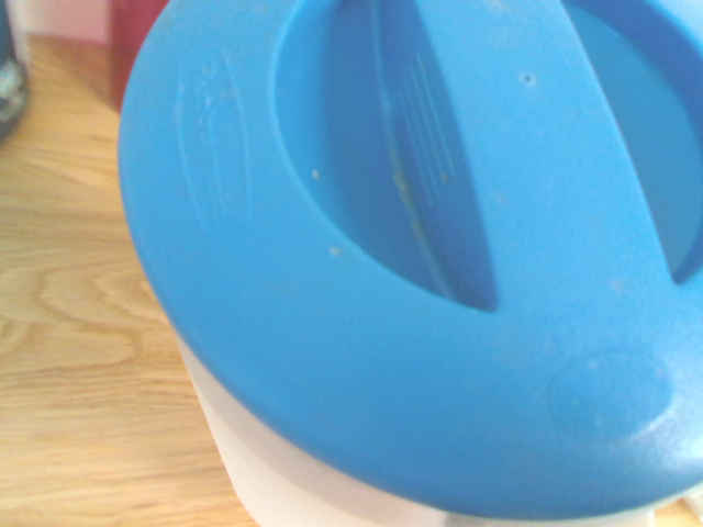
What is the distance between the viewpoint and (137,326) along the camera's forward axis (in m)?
0.393

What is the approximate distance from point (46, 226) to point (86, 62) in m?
0.158

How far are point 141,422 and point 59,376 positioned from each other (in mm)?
51

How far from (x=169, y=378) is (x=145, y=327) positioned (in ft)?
0.116

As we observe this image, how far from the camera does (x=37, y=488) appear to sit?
33.3 cm

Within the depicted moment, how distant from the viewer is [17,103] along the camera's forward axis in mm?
457

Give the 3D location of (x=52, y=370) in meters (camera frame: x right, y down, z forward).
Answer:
(-0.163, 0.057, 0.366)

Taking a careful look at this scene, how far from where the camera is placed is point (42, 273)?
39.6 centimetres

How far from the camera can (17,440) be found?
34.3 centimetres

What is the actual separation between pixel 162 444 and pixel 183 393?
31 millimetres

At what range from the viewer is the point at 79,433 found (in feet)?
1.153

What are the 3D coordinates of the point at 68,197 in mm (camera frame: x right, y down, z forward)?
(-182, -44, 432)

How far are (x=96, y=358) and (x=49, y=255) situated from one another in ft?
0.247

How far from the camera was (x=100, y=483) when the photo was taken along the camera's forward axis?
13.45 inches

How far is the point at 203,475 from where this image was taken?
0.355 meters

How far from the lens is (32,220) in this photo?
1.362ft

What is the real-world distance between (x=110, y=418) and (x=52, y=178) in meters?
0.172

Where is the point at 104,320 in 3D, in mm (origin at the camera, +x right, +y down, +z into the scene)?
(-143, 32, 391)
